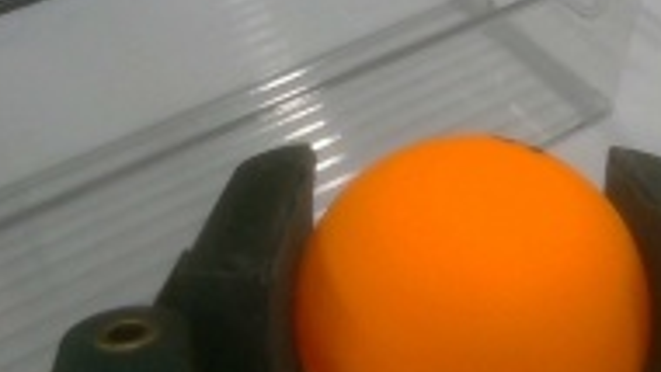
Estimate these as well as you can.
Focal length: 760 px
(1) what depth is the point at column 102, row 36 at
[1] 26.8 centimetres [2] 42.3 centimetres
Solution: [1]
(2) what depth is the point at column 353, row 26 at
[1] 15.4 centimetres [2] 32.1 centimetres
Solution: [2]
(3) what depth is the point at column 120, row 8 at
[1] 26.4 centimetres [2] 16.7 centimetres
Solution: [1]
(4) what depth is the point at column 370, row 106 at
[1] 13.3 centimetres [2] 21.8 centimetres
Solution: [2]
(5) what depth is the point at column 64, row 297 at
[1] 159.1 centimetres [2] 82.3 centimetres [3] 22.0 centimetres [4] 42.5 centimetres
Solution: [3]
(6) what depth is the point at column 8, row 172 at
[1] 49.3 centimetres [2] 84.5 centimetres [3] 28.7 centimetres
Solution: [3]
